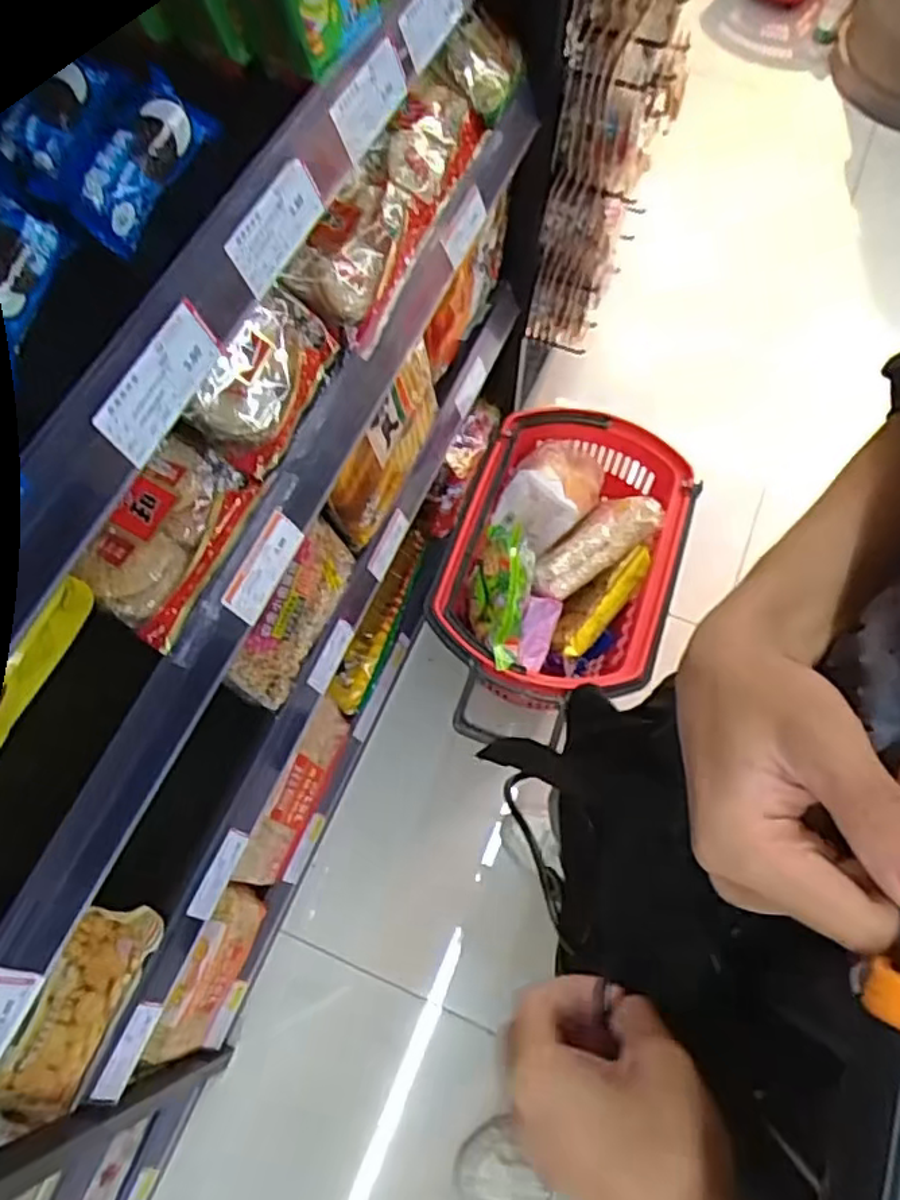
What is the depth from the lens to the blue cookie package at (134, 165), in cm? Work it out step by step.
Edge pixels: (182, 98), (87, 233)
Real size across the line of sight ≈ 9.5 cm
Apparent size = sqrt((182 - 87)^2 + (233 - 98)^2) = 165 px
Focal length ≈ 770 px
Depth = focal length * real size / apparent size = 770 * 9.5 / 165 = 44.3 cm
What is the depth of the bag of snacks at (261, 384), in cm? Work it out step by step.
Edge pixels: (311, 310), (221, 453)
Real size across the line of sight ≈ 14.5 cm
Apparent size = sqrt((311 - 221)^2 + (453 - 310)^2) = 169 px
Depth = focal length * real size / apparent size = 770 * 14.5 / 169 = 66.1 cm
